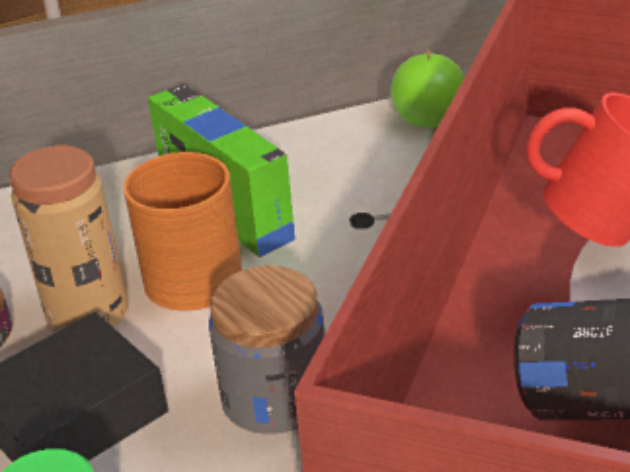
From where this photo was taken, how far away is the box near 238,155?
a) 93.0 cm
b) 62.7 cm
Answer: a
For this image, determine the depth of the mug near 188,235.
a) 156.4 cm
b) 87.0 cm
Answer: b
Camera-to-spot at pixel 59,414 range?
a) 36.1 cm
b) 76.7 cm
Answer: b
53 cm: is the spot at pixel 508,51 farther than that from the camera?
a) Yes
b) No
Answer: a
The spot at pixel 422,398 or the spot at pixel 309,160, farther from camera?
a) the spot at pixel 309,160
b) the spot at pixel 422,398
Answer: a
